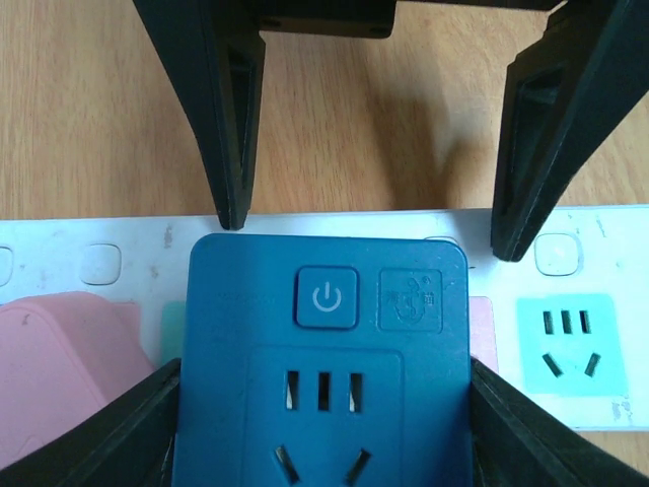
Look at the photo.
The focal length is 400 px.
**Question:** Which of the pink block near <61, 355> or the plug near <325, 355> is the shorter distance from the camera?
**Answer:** The plug

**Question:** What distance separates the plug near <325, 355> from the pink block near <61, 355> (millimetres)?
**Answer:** 79 millimetres

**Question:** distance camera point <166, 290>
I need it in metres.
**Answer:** 0.144 metres

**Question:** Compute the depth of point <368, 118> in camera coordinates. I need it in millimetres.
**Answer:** 185 millimetres

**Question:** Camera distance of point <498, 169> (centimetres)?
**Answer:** 14.1 centimetres

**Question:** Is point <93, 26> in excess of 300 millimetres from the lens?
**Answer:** No

